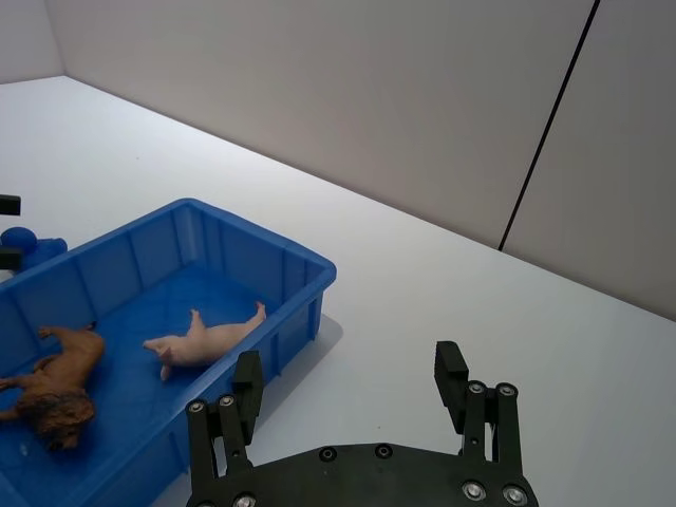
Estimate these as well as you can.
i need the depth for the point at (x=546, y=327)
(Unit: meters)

0.408 meters

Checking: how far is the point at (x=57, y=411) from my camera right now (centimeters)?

25.1 centimeters

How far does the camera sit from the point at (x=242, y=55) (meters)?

0.605 meters

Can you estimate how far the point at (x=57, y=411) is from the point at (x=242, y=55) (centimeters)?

52.6 centimeters

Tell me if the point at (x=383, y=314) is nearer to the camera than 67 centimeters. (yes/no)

Yes

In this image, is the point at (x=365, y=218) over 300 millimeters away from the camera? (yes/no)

Yes

